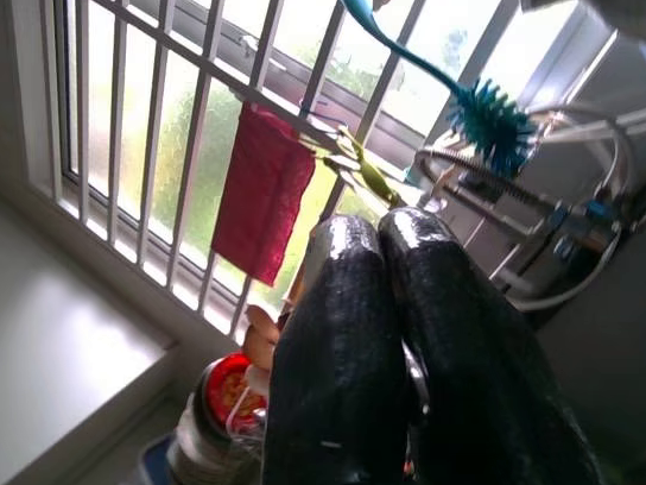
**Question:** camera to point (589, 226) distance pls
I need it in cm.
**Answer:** Around 40.5 centimetres.

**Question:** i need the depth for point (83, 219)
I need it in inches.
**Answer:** It's 46.8 inches away.

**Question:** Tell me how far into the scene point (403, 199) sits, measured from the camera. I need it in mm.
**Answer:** Depth: 656 millimetres.

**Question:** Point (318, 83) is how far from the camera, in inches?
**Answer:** Roughly 29.2 inches.

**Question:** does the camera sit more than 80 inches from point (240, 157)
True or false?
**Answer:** false

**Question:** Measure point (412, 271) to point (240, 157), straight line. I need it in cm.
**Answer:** Best guess: 82.7 centimetres.

